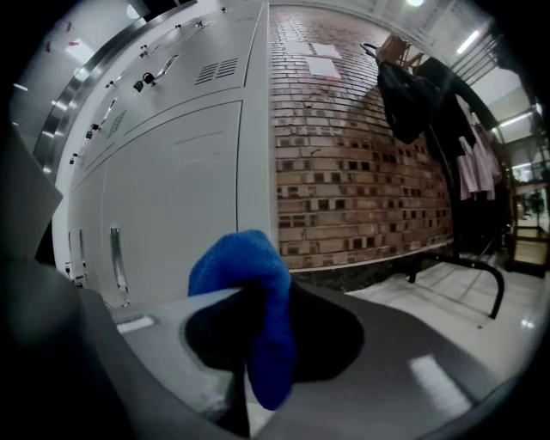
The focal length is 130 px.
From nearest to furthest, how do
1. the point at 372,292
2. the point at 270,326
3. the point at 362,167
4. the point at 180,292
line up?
the point at 270,326
the point at 180,292
the point at 372,292
the point at 362,167

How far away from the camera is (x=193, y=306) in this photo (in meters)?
0.052

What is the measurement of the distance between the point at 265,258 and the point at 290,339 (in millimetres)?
74

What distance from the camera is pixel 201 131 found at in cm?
12.4

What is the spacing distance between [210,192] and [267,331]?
135 mm

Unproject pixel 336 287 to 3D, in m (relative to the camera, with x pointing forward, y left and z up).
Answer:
(0.506, -0.270, -0.307)

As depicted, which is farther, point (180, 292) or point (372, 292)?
point (372, 292)

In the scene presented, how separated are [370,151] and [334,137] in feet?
0.682

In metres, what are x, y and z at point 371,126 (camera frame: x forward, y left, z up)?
(0.548, -0.548, 0.524)

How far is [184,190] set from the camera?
0.123 meters

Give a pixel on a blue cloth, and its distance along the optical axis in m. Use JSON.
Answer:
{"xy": [244, 257], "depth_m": 0.091}

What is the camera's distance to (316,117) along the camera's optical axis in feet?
1.840

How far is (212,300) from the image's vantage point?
0.061m

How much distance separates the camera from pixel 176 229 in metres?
0.122

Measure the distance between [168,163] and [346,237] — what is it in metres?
0.621

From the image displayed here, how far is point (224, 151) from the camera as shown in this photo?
0.122m

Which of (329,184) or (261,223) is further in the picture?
(329,184)

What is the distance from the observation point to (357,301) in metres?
0.061
